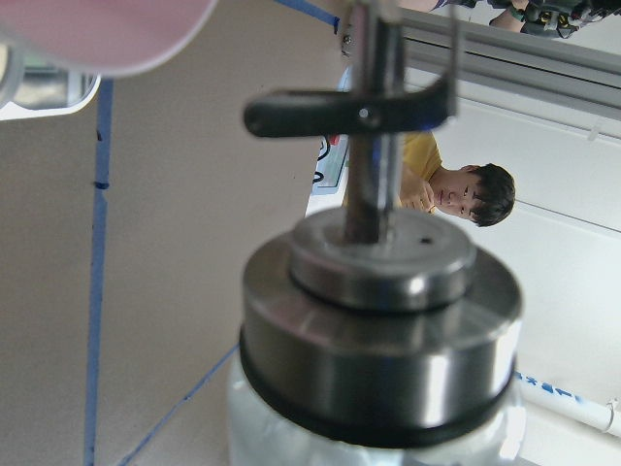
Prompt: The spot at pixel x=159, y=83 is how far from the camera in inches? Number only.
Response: 10.8

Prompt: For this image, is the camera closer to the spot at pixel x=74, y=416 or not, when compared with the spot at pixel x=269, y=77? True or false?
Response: True.

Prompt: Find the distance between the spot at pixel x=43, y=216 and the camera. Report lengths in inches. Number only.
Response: 8.8

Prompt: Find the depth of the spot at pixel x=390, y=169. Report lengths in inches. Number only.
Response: 6.5

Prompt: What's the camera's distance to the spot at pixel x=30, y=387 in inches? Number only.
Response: 10.1

